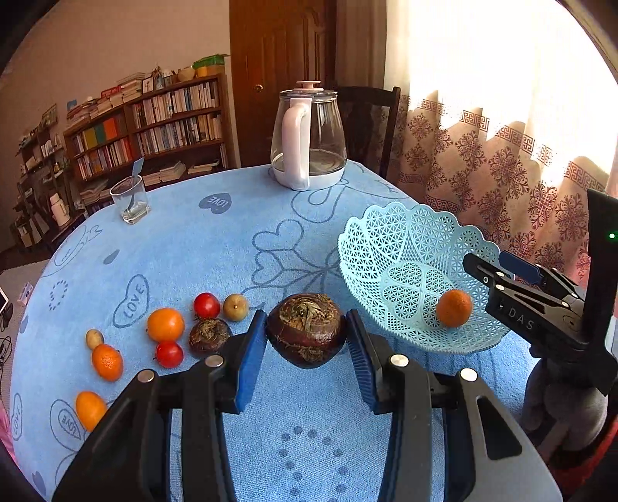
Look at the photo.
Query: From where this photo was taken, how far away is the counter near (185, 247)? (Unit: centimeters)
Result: Looks like 31.5 centimeters.
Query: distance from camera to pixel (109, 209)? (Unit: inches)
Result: Looks like 16.3 inches.
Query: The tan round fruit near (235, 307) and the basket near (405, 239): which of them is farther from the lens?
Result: Looks like the basket.
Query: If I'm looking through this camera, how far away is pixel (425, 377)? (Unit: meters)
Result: Its depth is about 0.062 meters.
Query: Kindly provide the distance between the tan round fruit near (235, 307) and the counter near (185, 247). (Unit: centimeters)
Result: Close to 15.6 centimeters.
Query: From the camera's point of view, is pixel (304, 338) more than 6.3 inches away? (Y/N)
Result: N.
